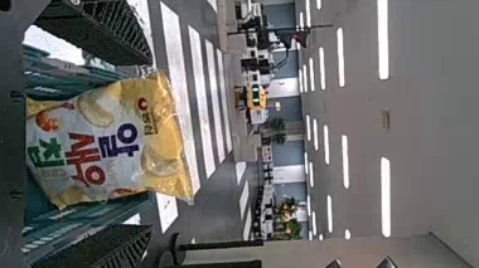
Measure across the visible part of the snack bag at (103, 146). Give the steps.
True size ≈ 15.2 cm
Opposite edges: (93, 90), (113, 197)
Size in the image = √((113 − 93)² + (197 − 90)²) = 109 px
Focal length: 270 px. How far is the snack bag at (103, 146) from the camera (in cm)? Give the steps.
Distance from the camera = focal length × true size ÷ size in the image = 270 × 15.2 ÷ 109 = 37.7 cm
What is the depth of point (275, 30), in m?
6.082
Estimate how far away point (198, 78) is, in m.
4.092
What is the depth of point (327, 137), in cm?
843.5
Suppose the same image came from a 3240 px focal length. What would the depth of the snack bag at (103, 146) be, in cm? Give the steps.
Distance from the camera = focal length × true size ÷ size in the image = 3240 × 15.2 ÷ 109 = 451.8 cm
